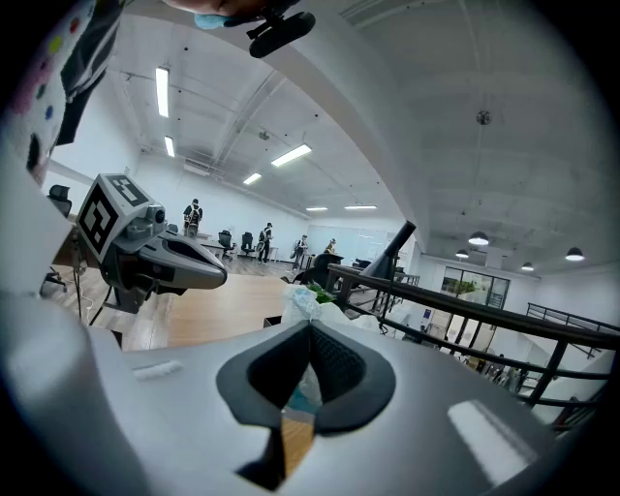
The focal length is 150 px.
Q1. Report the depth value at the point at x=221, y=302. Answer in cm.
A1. That's 60.0 centimeters.

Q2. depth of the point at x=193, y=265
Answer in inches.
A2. That's 5.5 inches.

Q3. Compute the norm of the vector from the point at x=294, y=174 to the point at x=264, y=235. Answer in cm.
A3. Somewhere around 259.4 centimeters.

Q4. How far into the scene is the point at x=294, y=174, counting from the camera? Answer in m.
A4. Estimated at 4.923 meters.

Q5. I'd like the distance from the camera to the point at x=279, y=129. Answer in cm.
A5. I'd estimate 286.3 centimeters.

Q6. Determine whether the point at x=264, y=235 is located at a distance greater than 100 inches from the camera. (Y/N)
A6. Y.

